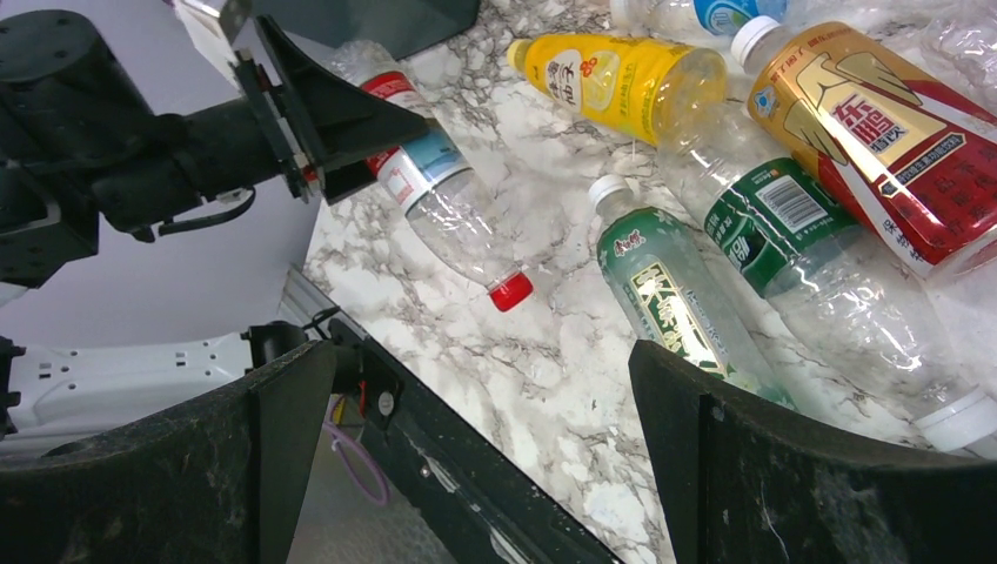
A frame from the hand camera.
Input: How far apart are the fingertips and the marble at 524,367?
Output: Distance from the fingertips to the marble at 524,367: 33.1 cm.
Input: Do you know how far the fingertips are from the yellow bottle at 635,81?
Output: The distance from the fingertips to the yellow bottle at 635,81 is 26.1 cm.
